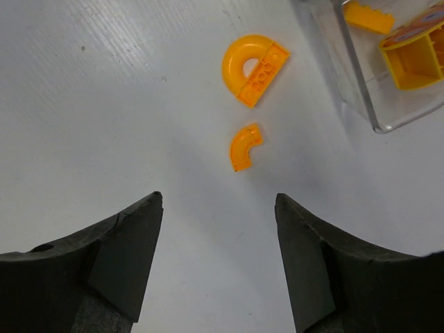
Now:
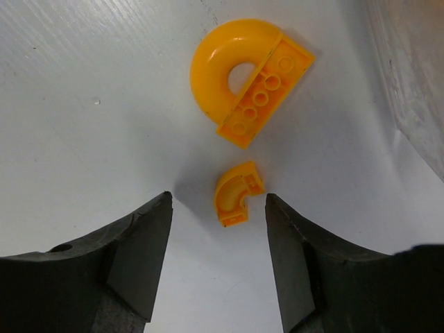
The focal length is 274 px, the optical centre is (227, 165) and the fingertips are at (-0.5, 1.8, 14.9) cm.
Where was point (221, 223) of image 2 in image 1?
[233, 167]
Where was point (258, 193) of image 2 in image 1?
[260, 145]
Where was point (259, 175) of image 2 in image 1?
[260, 133]
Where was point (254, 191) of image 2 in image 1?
[257, 143]
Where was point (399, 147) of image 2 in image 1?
[345, 114]
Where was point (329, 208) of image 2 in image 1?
[306, 161]
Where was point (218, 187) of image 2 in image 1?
[233, 139]
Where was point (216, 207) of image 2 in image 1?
[231, 155]
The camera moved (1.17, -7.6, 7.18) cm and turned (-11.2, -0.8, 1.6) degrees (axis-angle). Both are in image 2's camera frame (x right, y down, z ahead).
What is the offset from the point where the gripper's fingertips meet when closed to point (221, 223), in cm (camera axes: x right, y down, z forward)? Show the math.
In image 1: (233, 167)
Lens distortion: small
With the camera's turn undone = (233, 167) rotated by (11.2, 0.8, -1.6) degrees = (236, 113)
Disparity in y = 113 - 223 = -110 px
Pixels from centre = 113 - 165 = -52 px
Depth = (focal length × move down - pixels from centre × move ahead) / disparity = (274 × (-7.6) - (-52) × 7.18) / (-110) = (-2082.4 - (-373.36)) / (-110) = -1709.04 / (-110) = 15.5 cm
Right of the camera = (x - centre x) × depth / focal length = (221 - 227) × 15.5 / 274 = -0.3 cm
Down from the camera = (y - centre y) × depth / focal length = (223 - 165) × 15.5 / 274 = 3.3 cm
Offset = (right, down, depth) - fingertips = (-0.3, 3.3, 15.5) - (-0.5, 1.8, 14.9) = (0.2, 1.5, 0.6) cm
Would closing now pinch that exact spot? maybe
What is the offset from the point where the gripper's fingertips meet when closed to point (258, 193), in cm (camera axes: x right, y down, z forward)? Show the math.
In image 1: (260, 145)
Lens distortion: small
With the camera's turn undone = (260, 145) rotated by (11.2, 0.8, -1.6) degrees = (264, 89)
Disparity in y = 89 - 193 = -104 px
Pixels from centre = 89 - 165 = -76 px
Depth = (focal length × move down - pixels from centre × move ahead) / disparity = (274 × (-7.6) - (-76) × 7.18) / (-104) = (-2082.4 - (-545.68)) / (-104) = -1536.72 / (-104) = 14.8 cm
Right of the camera = (x - centre x) × depth / focal length = (258 - 227) × 14.8 / 274 = 1.7 cm
Down from the camera = (y - centre y) × depth / focal length = (193 - 165) × 14.8 / 274 = 1.5 cm
Offset = (right, down, depth) - fingertips = (1.7, 1.5, 14.8) - (-0.5, 1.8, 14.9) = (2.2, -0.3, -0.1) cm
Would closing now pinch that exact spot? maybe
